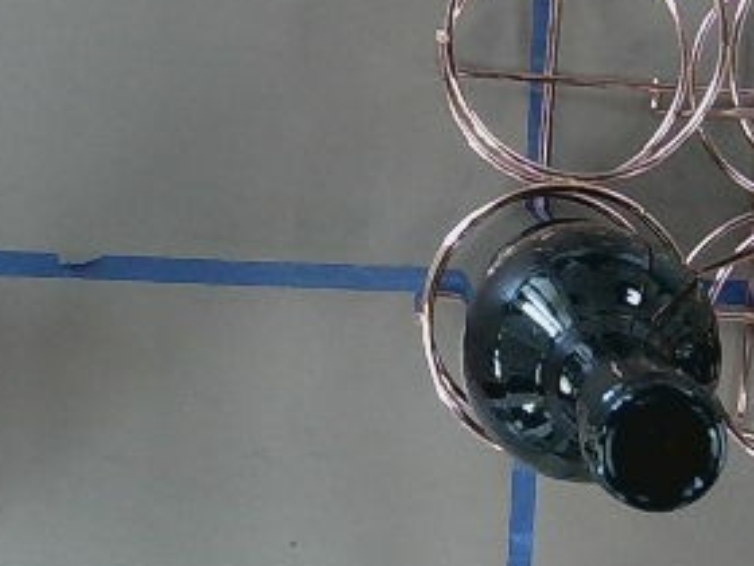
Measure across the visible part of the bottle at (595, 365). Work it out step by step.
Actual size ~ 6.8 cm
Edges: (464, 365), (717, 365)
Size in pixels = 717 - 464 = 253 px
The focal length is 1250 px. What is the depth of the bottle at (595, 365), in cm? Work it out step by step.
Depth = focal length * actual size / size in pixels = 1250 * 6.8 / 253 = 33.6 cm
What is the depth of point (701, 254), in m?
0.497
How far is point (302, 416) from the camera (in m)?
0.503
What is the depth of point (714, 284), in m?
0.491
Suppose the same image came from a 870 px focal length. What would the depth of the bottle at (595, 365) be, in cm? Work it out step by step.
Depth = focal length * actual size / size in pixels = 870 * 6.8 / 253 = 23.4 cm
